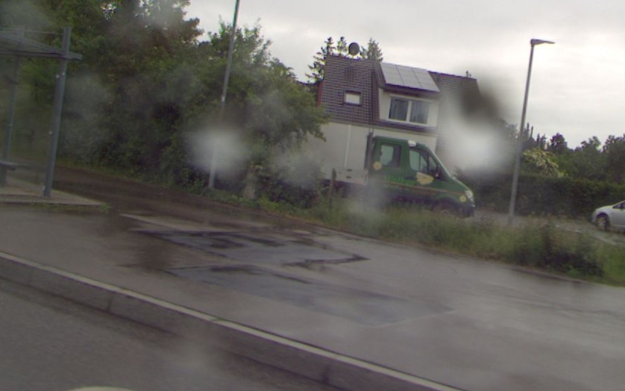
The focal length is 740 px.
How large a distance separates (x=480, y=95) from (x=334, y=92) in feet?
30.8

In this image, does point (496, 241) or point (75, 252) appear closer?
point (75, 252)

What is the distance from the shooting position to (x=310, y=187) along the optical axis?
14.9 metres

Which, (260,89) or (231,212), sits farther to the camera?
(260,89)

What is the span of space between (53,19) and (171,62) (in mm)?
21436

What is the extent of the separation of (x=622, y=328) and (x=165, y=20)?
16.6 meters

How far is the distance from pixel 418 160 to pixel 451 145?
18.5m

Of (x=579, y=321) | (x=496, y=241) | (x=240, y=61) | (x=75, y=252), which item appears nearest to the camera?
(x=579, y=321)

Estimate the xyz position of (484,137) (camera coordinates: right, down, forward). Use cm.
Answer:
(959, -307, 4006)

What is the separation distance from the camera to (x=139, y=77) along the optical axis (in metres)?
18.2

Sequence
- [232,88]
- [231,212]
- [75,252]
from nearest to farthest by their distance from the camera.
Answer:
[75,252] < [231,212] < [232,88]

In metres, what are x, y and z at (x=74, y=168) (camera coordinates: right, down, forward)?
(-6.12, -0.70, 20.00)

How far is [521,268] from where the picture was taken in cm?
1080

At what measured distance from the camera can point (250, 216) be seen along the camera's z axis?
15.5m

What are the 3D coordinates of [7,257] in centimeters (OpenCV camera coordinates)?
(-270, 52, 698)

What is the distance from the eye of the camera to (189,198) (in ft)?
54.1

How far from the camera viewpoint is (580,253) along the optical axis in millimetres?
10803

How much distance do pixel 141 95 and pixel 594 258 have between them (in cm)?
1150

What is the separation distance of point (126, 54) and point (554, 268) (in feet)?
43.2

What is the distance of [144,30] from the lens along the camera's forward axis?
18.8 meters

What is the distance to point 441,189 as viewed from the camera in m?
20.9

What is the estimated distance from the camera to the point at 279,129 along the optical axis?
21.5 meters

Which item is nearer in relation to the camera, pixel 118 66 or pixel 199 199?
pixel 199 199
